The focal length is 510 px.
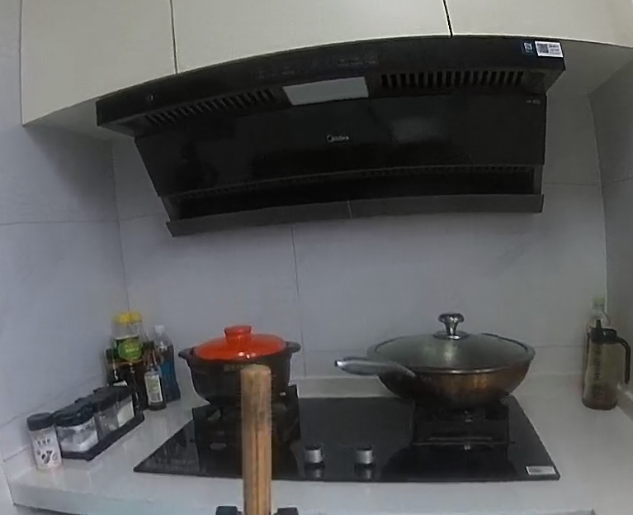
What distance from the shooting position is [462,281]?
3.871 feet

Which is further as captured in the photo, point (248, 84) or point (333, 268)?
point (333, 268)

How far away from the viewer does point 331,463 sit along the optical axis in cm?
81.2

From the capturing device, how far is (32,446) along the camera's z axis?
2.803ft

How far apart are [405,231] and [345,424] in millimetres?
477

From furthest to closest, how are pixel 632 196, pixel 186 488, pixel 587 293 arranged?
1. pixel 587 293
2. pixel 632 196
3. pixel 186 488

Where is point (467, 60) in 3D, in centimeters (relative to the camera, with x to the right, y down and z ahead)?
(26.2, -35.1, 81.0)

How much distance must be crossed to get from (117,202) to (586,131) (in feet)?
4.042

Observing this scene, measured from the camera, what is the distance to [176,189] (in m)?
1.132

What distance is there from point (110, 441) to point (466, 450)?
0.725m

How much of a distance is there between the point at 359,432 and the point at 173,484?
37.8 cm

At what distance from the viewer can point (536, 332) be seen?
114.9cm

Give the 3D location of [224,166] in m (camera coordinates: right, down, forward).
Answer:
(-0.194, -0.204, 1.095)

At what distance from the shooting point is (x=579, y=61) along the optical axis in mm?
867

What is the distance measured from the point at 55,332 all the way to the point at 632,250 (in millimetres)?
1265

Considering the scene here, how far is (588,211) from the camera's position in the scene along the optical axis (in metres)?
1.115

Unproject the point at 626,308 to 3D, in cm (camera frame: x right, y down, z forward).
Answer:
(69.2, 6.8, 97.8)

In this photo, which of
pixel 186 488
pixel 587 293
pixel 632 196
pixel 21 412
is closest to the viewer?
pixel 186 488

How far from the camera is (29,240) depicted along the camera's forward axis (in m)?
0.951

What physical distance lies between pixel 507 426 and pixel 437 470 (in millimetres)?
178

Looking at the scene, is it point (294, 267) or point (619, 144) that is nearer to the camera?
point (619, 144)

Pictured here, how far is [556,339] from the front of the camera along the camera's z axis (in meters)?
1.139

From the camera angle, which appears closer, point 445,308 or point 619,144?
point 619,144
